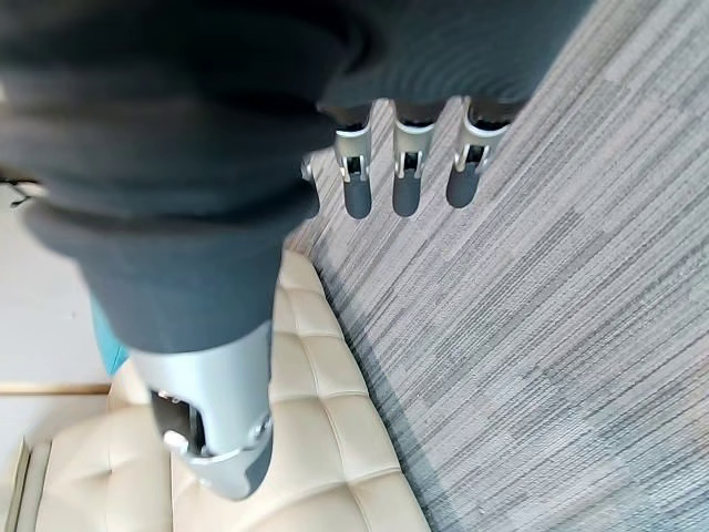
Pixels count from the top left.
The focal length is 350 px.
Straight-line distance, the point at [229, 87] to the point at [649, 215]? I need it in m.
=> roughly 0.743 m
Is the point at [594, 283] in excess of 1 m from the lens? (yes/no)
=> no
What's the camera depth reading for the point at [551, 193]? I need it in m.
=> roughly 0.695 m
Need depth of the point at [649, 215] from the camera. I need it in m.
=> roughly 0.568 m
Estimate the camera's range to the point at [399, 157]. I need it in m.
=> roughly 0.135 m
What is the Euclidean distance between the point at [551, 193] and the point at [399, 157]? I need it in m.
=> roughly 0.698 m
The point at [360, 471] or the point at [104, 137]: which one is farther away from the camera?
=> the point at [360, 471]
